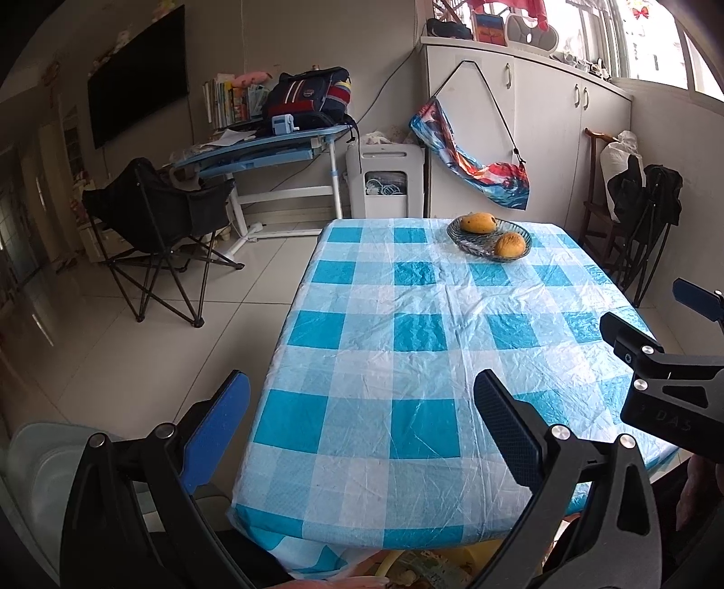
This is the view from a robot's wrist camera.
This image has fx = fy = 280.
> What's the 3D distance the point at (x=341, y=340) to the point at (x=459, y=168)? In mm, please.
around 1080 millimetres
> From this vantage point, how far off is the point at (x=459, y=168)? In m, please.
around 1.070 metres
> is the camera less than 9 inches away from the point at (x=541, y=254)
no
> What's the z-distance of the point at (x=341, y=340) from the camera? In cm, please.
around 28.6 centimetres
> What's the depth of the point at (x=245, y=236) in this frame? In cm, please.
around 149.0 centimetres
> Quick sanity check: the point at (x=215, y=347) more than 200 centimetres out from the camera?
no
